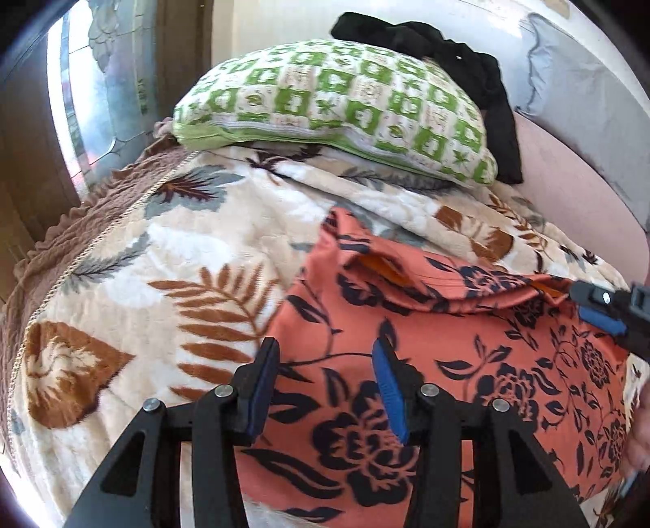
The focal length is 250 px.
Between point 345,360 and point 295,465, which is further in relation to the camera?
point 345,360

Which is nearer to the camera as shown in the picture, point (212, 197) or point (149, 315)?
point (149, 315)

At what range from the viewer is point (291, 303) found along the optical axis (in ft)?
0.49

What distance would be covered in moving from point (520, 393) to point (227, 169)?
16.54 inches

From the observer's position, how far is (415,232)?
0.842ft

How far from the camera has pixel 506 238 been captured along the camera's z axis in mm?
271

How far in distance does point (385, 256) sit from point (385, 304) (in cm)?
3.3

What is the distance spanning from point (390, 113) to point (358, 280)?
0.764ft

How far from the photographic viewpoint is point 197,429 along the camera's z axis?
0.05 metres

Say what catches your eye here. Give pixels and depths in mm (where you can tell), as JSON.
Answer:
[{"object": "green checked pillow", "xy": [337, 102], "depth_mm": 254}, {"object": "leaf-pattern blanket", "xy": [163, 284], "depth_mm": 186}, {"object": "grey cushion", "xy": [589, 94]}, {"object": "black cloth", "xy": [467, 69]}]

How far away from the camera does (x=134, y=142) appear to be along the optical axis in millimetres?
519

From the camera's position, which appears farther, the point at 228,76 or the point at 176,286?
the point at 228,76

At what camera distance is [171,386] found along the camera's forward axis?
132 mm

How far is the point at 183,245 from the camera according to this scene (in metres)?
0.22

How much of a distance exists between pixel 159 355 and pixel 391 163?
360 millimetres

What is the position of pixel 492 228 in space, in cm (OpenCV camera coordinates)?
(22.8, -6.9, 27.6)

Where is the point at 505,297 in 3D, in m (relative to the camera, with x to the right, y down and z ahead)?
(0.162, 0.017, 0.179)

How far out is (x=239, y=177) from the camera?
0.30 metres
